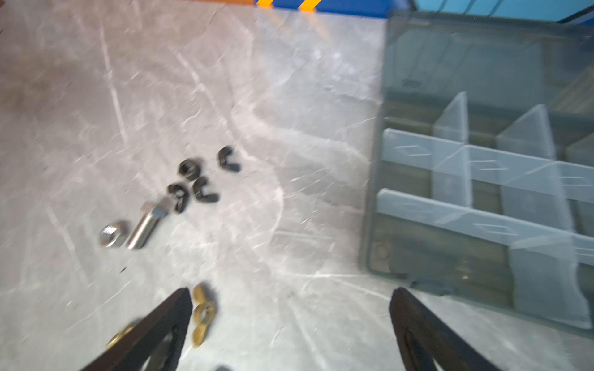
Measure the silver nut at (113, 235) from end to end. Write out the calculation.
Physical span ~ 2.6 cm
Opposite edges: (113, 223), (113, 247)
Span in the image = 247 - 223 = 24 px
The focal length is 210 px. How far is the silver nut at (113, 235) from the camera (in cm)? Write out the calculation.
Distance from the camera = focal length * physical span / span in the image = 210 * 2.6 / 24 = 22.8 cm
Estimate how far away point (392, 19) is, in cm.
35.2
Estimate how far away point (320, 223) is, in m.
0.238
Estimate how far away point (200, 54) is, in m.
0.358
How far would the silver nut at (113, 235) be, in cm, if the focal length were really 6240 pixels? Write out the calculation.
Distance from the camera = focal length * physical span / span in the image = 6240 * 2.6 / 24 = 676.0 cm
